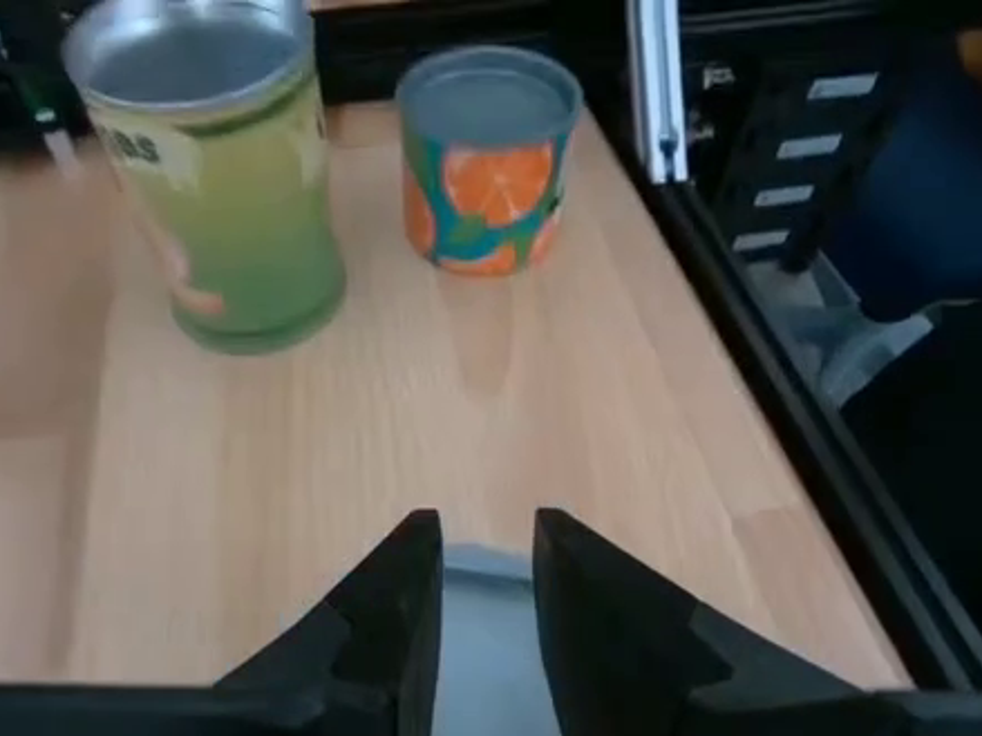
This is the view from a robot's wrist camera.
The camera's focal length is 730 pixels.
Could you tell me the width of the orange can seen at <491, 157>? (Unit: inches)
About 2.2 in.
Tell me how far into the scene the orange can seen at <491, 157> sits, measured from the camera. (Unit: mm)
About 238 mm.
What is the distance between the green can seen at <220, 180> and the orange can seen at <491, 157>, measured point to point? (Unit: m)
About 0.090 m.
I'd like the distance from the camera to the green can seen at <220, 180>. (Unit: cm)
About 20.1 cm.
